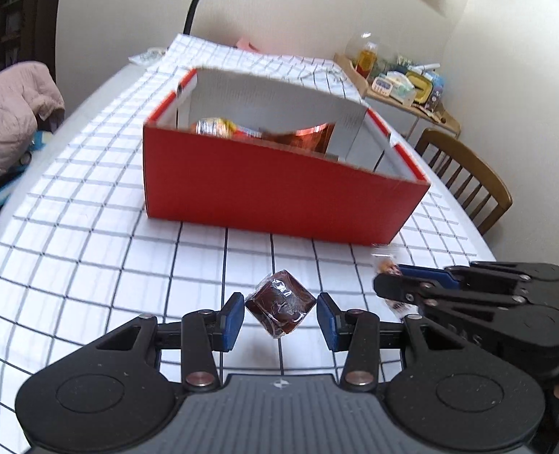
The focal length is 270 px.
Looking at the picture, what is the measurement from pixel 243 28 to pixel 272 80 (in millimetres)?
794

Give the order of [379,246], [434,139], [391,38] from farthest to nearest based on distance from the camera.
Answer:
[391,38], [434,139], [379,246]

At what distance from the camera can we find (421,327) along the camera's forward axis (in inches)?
3.28

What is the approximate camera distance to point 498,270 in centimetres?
14.7

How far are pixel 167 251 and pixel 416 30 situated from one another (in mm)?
1411

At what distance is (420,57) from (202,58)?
3.431 ft

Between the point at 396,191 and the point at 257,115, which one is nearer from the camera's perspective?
the point at 396,191

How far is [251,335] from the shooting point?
8.01 inches

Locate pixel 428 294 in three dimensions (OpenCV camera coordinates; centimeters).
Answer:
(8.8, 4.0, 14.0)

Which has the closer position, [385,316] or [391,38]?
[385,316]

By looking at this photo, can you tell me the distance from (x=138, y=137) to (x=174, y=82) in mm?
284

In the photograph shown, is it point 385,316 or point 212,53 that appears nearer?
point 385,316

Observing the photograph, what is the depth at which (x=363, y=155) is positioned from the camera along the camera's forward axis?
1.277 ft

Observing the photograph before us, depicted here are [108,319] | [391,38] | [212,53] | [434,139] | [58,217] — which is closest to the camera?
[108,319]

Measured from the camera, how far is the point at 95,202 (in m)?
0.246

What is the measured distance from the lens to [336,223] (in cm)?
27.4

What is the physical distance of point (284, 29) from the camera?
0.898 meters

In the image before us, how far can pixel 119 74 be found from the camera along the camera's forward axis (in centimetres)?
53.7

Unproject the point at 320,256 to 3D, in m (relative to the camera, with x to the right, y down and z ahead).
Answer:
(0.043, 0.031, 0.281)

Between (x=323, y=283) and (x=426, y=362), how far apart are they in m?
0.200

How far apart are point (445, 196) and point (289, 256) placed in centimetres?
41.3

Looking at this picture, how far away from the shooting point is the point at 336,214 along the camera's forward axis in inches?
10.42

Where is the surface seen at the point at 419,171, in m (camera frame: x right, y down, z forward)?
(0.153, -0.062, 0.264)
